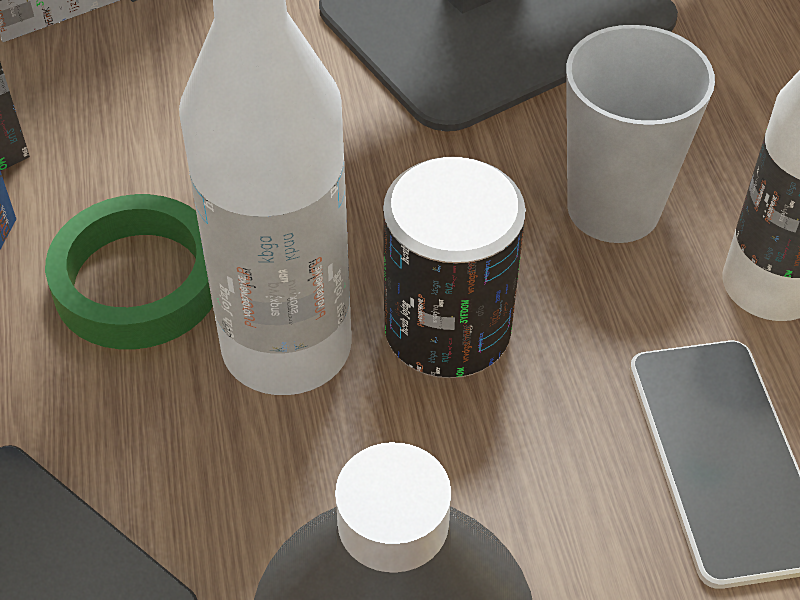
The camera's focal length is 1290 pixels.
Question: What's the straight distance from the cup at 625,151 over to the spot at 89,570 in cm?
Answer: 37 cm.

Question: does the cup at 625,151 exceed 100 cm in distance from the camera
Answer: No.

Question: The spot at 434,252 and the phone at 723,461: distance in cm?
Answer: 20 cm.

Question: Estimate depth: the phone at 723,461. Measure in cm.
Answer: 69 cm.

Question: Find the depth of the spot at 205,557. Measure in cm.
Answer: 67 cm.

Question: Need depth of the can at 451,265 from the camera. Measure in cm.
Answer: 65 cm.

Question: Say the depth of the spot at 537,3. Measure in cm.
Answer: 93 cm.

